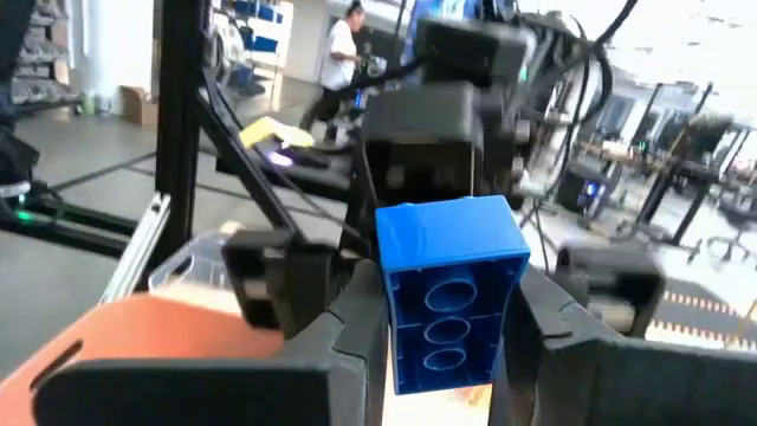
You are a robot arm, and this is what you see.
**How far is the darker blue studded block at pixel (453, 247) from where the picture was taken?**
8.0 centimeters

**Teleop here, how wide is the darker blue studded block at pixel (453, 247) so I can set the jaws?**
2.8 centimeters

